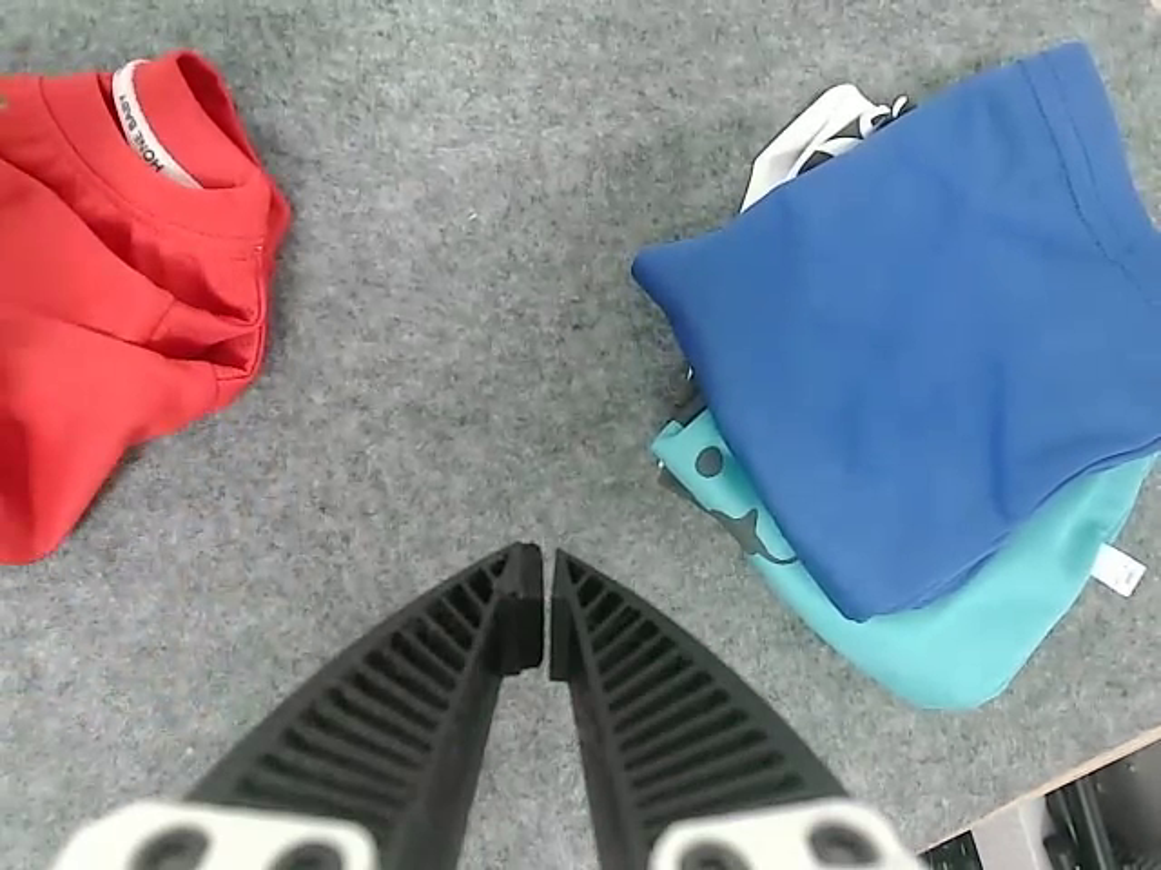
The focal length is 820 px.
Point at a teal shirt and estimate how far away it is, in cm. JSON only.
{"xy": [944, 642], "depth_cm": 26.4}
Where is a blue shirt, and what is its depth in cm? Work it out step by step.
Pixel: (907, 327)
Endpoints: (854, 151), (1040, 502)
Apparent size = √((1040 - 854)² + (502 - 151)²) = 397 px
True size ≈ 12.8 cm
Depth = focal length · true size / apparent size = 820 · 12.8 / 397 = 26.4 cm
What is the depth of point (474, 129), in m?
0.298
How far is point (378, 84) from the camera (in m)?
0.292
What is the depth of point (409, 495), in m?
0.284
